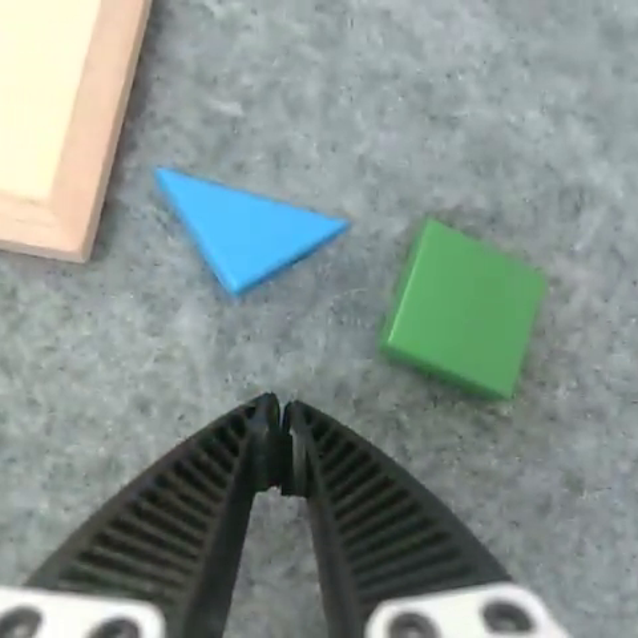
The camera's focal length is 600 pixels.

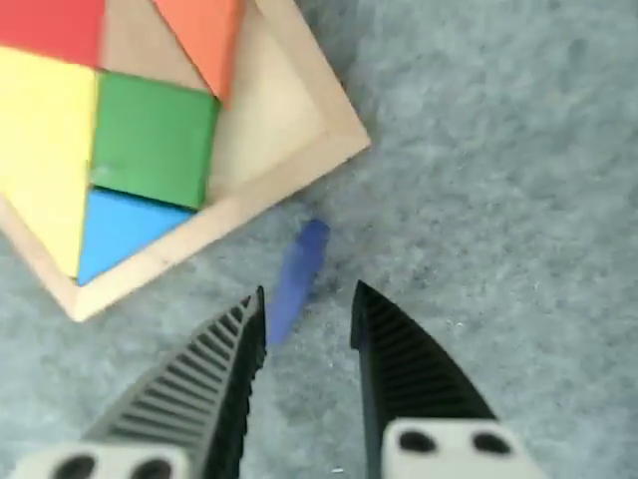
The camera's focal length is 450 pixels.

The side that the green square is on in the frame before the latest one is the right.
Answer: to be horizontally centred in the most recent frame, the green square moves right.
